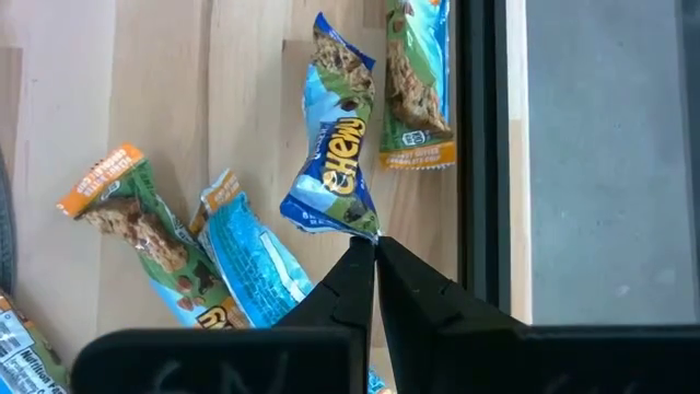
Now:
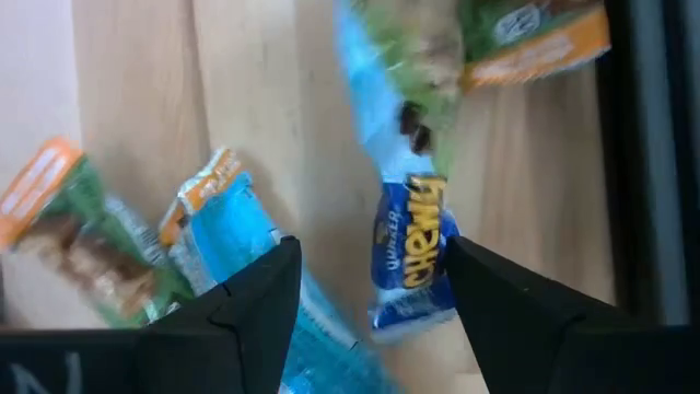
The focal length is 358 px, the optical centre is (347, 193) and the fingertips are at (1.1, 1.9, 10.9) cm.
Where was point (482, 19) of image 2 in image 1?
[396, 131]
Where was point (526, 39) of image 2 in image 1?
[417, 147]
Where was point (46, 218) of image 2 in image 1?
[115, 198]
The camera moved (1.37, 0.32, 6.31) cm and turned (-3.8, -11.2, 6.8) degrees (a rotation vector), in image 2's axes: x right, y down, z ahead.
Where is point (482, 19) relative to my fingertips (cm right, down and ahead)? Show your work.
Same point in image 1: (396, 131)
Lens distortion: small
With the camera's turn undone = (396, 131) rotated by (3.8, 11.2, -6.8) degrees = (462, 93)
Shift in y = 93 - 19 = 74 px
Pixels from centre = 93 - 193 = -100 px
Depth = (focal length × move down - pixels from centre × move ahead) / shift = (358 × 0.32 - (-100) × 6.31) / 74 = (114.56 - (-631)) / 74 = 745.56 / 74 = 10.1 cm
Right of the camera = (x - centre x) × depth / focal length = (482 - 347) × 10.1 / 358 = 3.8 cm
Down from the camera = (y - centre y) × depth / focal length = (19 - 193) × 10.1 / 358 = -4.9 cm
From the fingertips = (right, down, depth) - fingertips = (3.8, -4.9, 10.1) - (1.1, 1.9, 10.9) = (2.7, -6.8, -0.8) cm
Would closing now pinch that exact spot? no
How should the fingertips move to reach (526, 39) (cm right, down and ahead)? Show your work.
Same point in image 1: (417, 147)
Lens distortion: small
With the camera's turn undone = (417, 147) rotated by (3.8, 11.2, -6.8) degrees = (487, 106)
Shift in y = 106 - 39 = 67 px
Pixels from centre = 106 - 193 = -87 px
Depth = (focal length × move down - pixels from centre × move ahead) / shift = (358 × 0.32 - (-87) × 6.31) / 67 = (114.56 - (-548.97)) / 67 = 663.53 / 67 = 9.9 cm
Right of the camera = (x - centre x) × depth / focal length = (526 - 347) × 9.9 / 358 = 5.0 cm
Down from the camera = (y - centre y) × depth / focal length = (39 - 193) × 9.9 / 358 = -4.3 cm
From the fingertips = (right, down, depth) - fingertips = (5.0, -4.3, 9.9) - (1.1, 1.9, 10.9) = (3.9, -6.2, -1.0) cm
Would closing now pinch that exact spot? no
